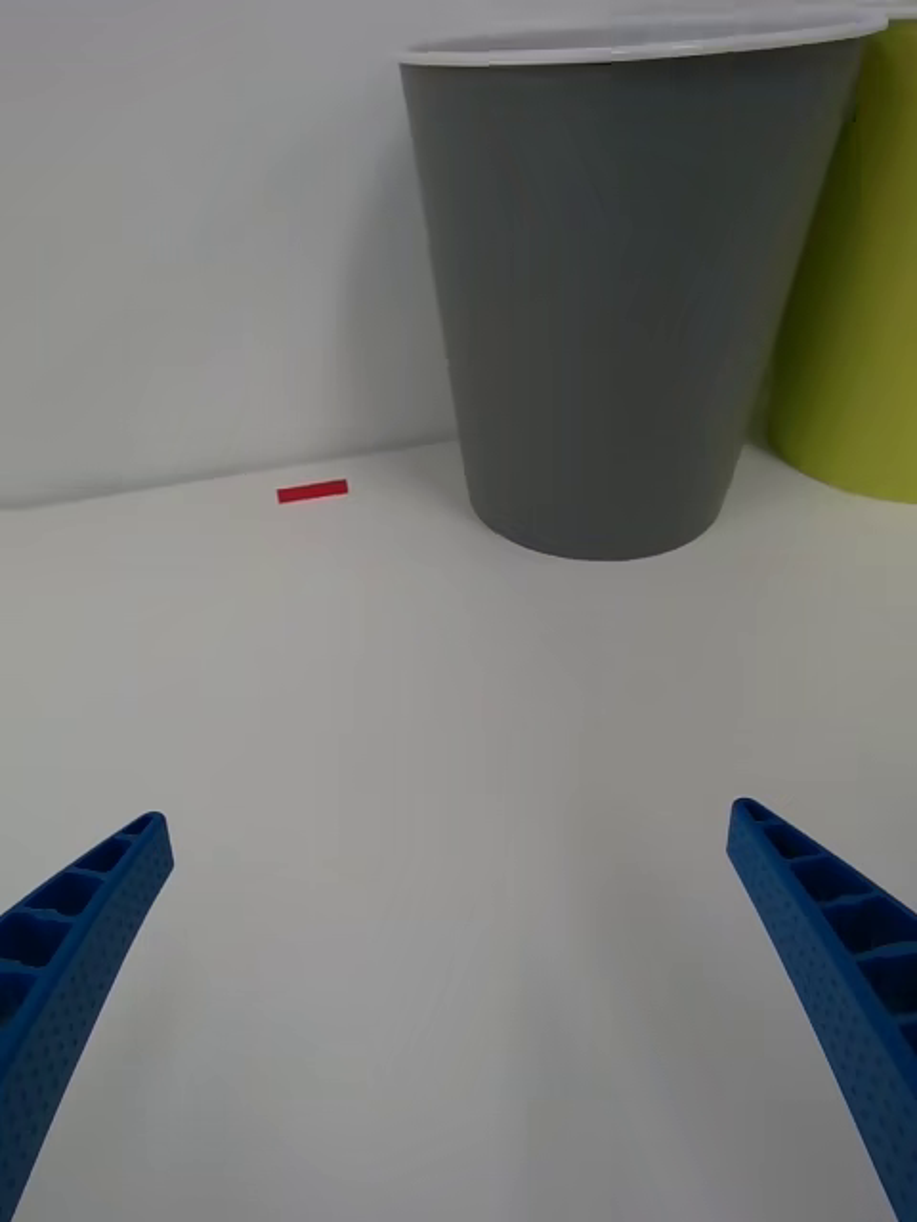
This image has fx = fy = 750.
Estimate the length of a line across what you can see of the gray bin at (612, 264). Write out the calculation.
Physical size ≈ 27.3 cm
Edge pixels: (640, 23), (701, 531)
Size in pixels = √((701 - 640)² + (531 - 23)²) = 512 px
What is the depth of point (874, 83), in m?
0.34
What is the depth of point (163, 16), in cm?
36.1
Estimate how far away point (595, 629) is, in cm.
36.7
